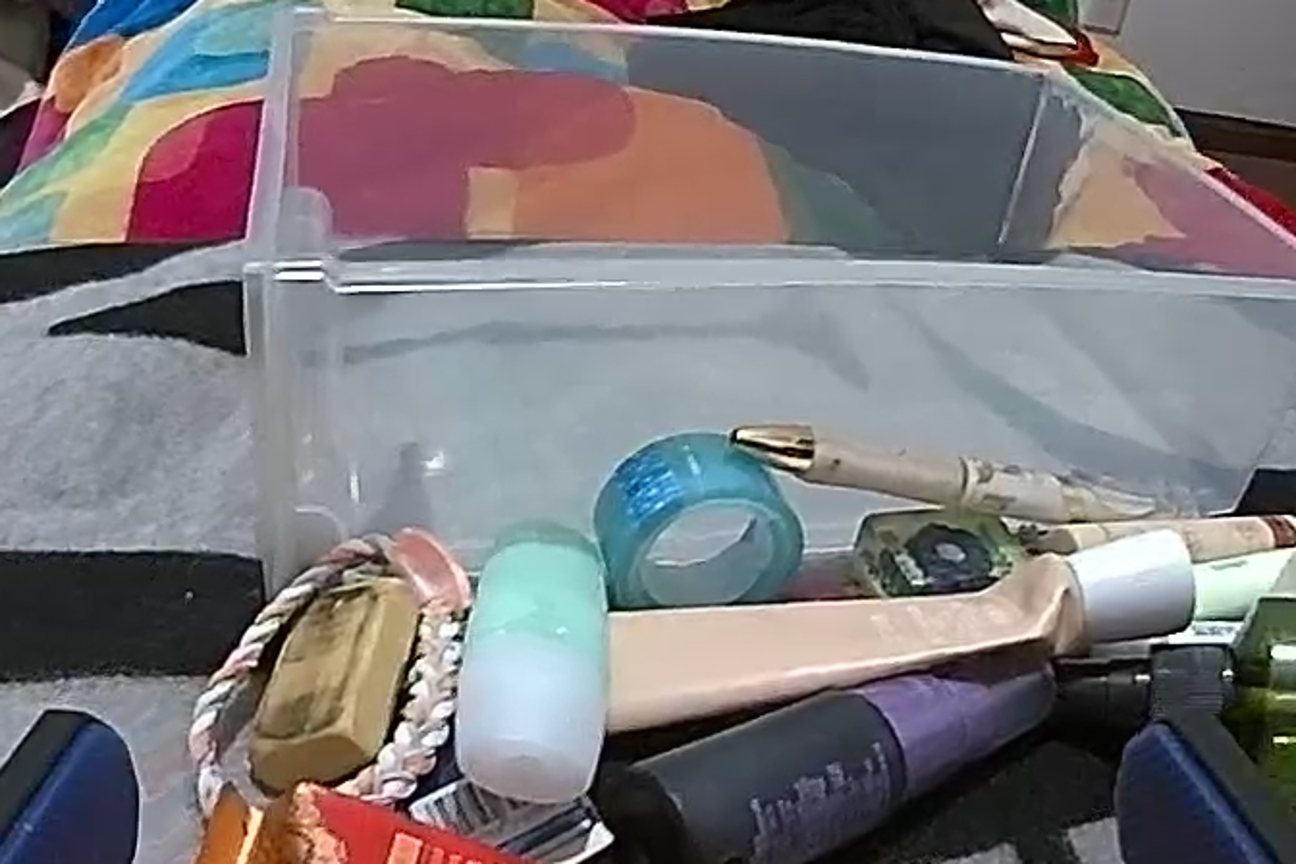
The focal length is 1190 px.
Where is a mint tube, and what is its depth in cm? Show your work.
Pixel: (544, 666)
Edges: (463, 664), (610, 681)
Size in the image = sqrt((610 - 463)^2 + (681 - 664)^2) = 148 px
Physical size: about 2.4 cm
Distance = focal length * physical size / size in the image = 1190 * 2.4 / 148 = 19.3 cm
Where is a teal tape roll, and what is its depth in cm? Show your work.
Pixel: (699, 521)
Edges: (595, 530), (796, 511)
Size in the image = sqrt((796 - 595)^2 + (530 - 511)^2) = 202 px
Physical size: about 3.9 cm
Distance = focal length * physical size / size in the image = 1190 * 3.9 / 202 = 23.0 cm
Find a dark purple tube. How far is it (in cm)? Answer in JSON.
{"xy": [824, 782], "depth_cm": 17.8}
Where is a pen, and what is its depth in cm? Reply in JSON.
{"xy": [940, 473], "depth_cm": 24.5}
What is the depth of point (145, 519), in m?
0.242
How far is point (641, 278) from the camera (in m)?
0.208
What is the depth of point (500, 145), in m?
0.353
